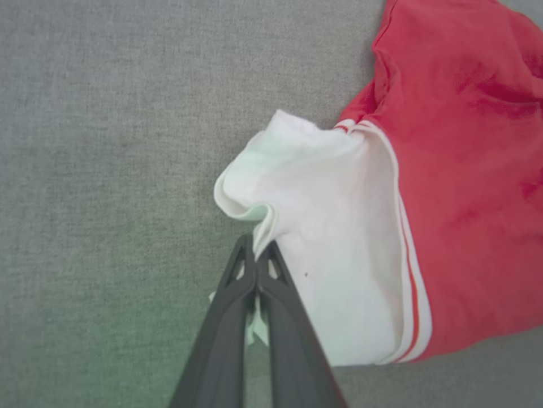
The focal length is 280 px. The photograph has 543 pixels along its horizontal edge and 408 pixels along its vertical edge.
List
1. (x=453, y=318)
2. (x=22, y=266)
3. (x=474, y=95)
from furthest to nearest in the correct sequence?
(x=474, y=95), (x=453, y=318), (x=22, y=266)

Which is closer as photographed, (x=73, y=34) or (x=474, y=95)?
(x=73, y=34)

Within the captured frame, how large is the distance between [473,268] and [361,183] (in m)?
0.088

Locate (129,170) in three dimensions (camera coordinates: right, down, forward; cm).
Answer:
(-6.6, -1.5, 12.6)

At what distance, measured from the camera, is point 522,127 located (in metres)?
0.193

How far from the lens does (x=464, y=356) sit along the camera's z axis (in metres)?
0.161

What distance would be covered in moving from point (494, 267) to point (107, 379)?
207 mm

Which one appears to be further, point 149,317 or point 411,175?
point 411,175

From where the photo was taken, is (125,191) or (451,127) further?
(451,127)

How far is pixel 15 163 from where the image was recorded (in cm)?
11.5

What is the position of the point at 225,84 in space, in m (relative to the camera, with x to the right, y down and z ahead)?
(-0.024, -0.064, 0.146)

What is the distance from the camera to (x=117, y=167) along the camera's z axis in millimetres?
125

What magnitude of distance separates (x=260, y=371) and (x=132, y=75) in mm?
155

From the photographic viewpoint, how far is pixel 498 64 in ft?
0.613

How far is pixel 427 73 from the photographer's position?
0.569 feet

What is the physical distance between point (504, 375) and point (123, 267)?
0.735ft

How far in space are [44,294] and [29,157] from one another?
0.061 m

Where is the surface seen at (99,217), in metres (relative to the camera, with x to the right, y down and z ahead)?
(-0.077, 0.006, 0.120)

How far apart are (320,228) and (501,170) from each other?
142 mm

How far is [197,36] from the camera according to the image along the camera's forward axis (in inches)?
5.86

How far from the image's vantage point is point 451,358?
0.158m

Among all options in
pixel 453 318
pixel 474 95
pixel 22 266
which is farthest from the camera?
pixel 474 95

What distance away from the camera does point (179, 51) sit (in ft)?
0.473
